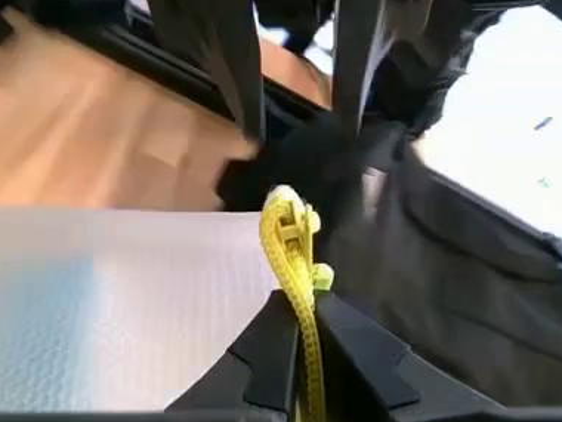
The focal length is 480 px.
Pixel x=397, y=384 is at a depth of 2.5 inches.
Measured point to point, the yellow-green edge strip near x=296, y=280 and pixel x=31, y=182 are 11.6 inches apart.
Relative to the camera, the yellow-green edge strip near x=296, y=280 sits at a depth of 3.7 inches.
The image puts pixel x=403, y=384 at a depth of 2.5 inches.
